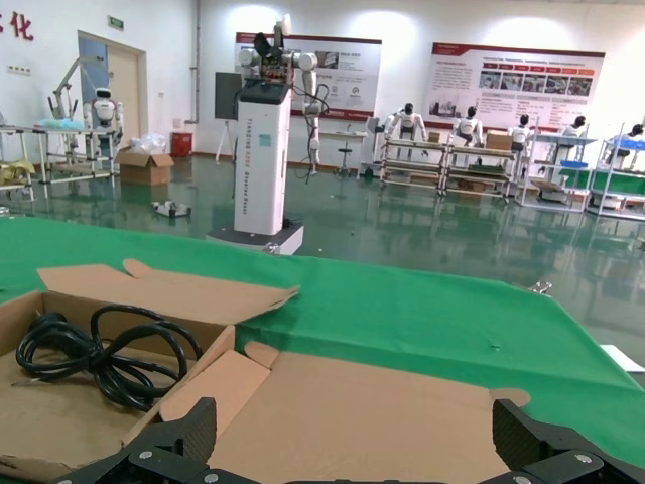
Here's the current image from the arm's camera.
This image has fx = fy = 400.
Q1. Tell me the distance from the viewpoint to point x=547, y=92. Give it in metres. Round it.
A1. 6.0 metres

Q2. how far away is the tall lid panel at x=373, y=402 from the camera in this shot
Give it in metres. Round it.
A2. 0.4 metres

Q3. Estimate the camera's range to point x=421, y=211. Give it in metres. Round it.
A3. 5.0 metres

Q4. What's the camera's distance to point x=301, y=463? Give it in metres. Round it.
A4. 0.3 metres

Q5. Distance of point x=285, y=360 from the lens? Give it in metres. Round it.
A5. 0.5 metres

